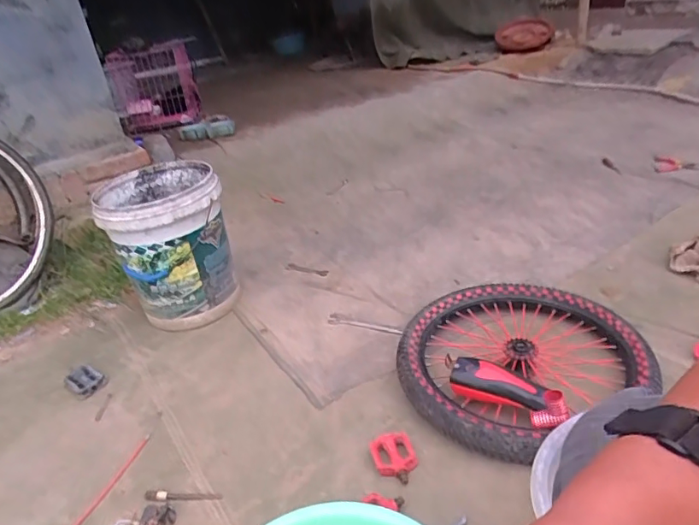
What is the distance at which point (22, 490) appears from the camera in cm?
97.1

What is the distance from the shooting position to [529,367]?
1012mm

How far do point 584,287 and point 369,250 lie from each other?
0.632m

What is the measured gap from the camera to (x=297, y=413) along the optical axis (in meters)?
1.062

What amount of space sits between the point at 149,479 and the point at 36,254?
1.030 meters

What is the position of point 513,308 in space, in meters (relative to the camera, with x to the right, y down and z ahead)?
(0.379, 0.106, 1.205)

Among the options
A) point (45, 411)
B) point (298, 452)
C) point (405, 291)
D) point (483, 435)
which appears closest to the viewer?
point (483, 435)

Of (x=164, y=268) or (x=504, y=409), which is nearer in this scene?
(x=504, y=409)

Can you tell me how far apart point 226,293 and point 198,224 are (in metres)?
0.239

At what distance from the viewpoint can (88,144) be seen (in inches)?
72.98

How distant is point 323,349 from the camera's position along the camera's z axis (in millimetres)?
1239

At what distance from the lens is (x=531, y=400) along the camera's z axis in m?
0.924

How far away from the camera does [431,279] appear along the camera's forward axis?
1405 millimetres

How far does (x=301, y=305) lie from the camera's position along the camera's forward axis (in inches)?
55.12

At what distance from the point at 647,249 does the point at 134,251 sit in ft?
4.214

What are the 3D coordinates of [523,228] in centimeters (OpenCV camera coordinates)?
(50.1, -9.7, 150.0)

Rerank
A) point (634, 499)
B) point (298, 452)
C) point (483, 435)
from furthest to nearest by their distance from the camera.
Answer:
point (298, 452)
point (483, 435)
point (634, 499)

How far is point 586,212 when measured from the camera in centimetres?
150.6

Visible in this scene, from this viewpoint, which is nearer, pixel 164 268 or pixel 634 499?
pixel 634 499

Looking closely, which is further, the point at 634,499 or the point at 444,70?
the point at 444,70

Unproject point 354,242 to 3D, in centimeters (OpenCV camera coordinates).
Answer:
(1.5, -6.5, 167.3)

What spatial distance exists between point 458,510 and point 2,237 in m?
1.640

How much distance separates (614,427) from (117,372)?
121.1 centimetres
